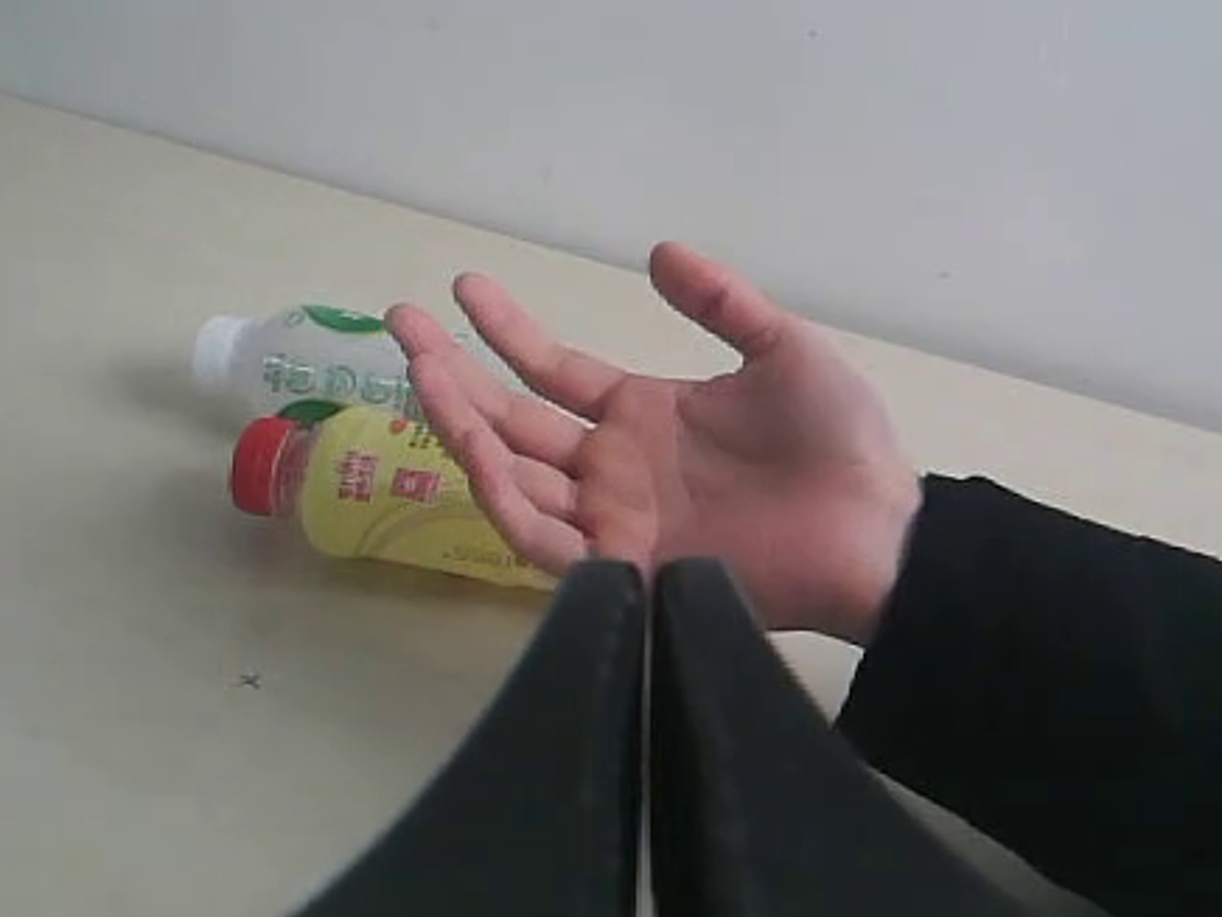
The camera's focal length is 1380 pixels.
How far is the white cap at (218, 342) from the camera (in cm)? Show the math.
Real size: about 3.6 cm
Edges: (201, 387), (230, 314)
Size in pixels = sqrt((230 - 201)^2 + (387 - 314)^2) = 79 px
Depth = focal length * real size / size in pixels = 1380 * 3.6 / 79 = 62.9 cm
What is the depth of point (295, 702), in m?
0.511
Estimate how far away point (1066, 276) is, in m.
0.739
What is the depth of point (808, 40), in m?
0.737
